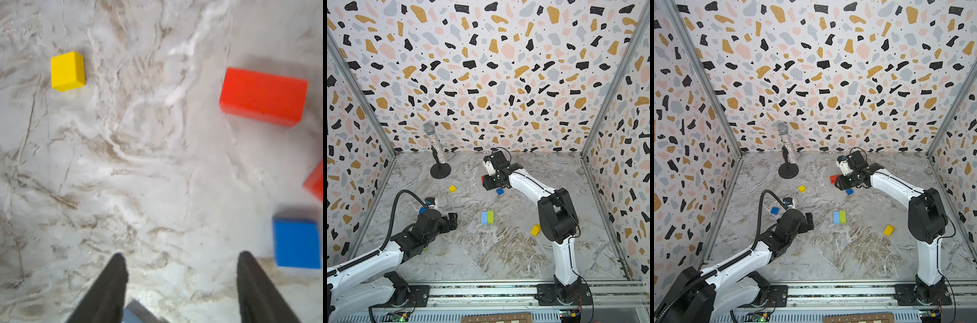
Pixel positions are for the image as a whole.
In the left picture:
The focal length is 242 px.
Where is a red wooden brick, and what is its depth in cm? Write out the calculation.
Position in the image: (263, 96)
Edge pixels: (222, 88), (304, 105)
Apparent size = √((304 − 222)² + (105 − 88)²) = 84 px
Real size ≈ 6.0 cm
Depth = focal length × real size ÷ apparent size = 242 × 6.0 ÷ 84 = 17.3 cm
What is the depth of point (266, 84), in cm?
18.1
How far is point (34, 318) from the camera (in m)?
0.227
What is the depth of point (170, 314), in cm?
20.0
